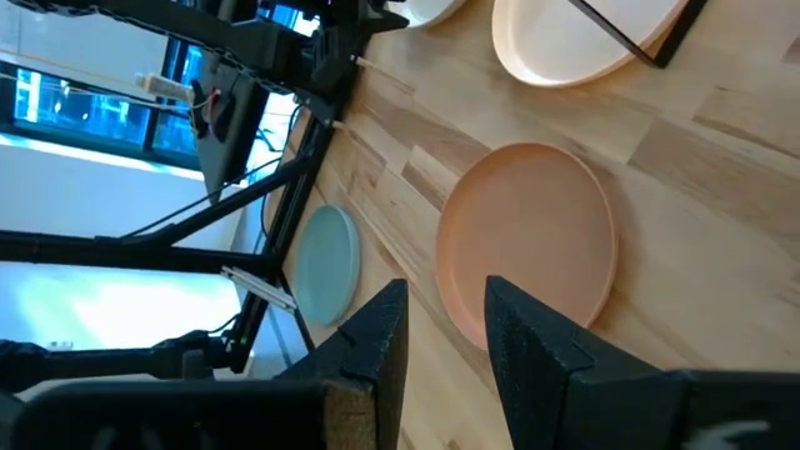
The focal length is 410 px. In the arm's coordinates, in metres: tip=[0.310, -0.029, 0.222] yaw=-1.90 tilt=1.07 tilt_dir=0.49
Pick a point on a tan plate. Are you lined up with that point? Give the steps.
Tan plate: at (526, 225)
Where the gripper would land if lowered straight down: (734, 321)
Error right in the picture: about -0.136 m
Error up in the picture: about 0.090 m
Picture right, in the arm's axes = (cos(yaw), sin(yaw)) = (cos(-1.90), sin(-1.90)) = (-0.323, -0.946)
Picture up, in the arm's axes = (-sin(yaw), cos(yaw)) = (0.946, -0.323)
Move = error right * picture right + error up * picture up = -0.136 * (-0.323, -0.946) + 0.090 * (0.946, -0.323) = (0.129, 0.100) m
Target = tip + move = (0.310, -0.029) + (0.129, 0.100) = (0.439, 0.071) m
Length of the move = sqrt(0.129^2 + 0.100^2) = 0.163 m
Lined up (within 0.02 m)? 0.163 >= 0.02, so no
